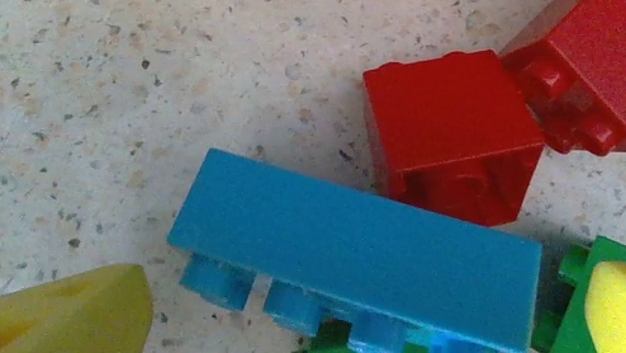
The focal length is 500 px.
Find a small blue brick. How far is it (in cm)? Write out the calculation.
Position in the image: (430, 279)
Endpoints: (177, 221), (531, 323)
Apparent span = √((531 − 177)² + (323 − 221)²) = 368 px
Actual span ≈ 6.2 cm
Depth = focal length × actual span ÷ apparent span = 500 × 6.2 ÷ 368 = 8.4 cm
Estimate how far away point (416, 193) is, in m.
0.11
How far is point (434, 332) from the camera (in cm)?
8.2
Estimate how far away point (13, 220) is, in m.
0.12
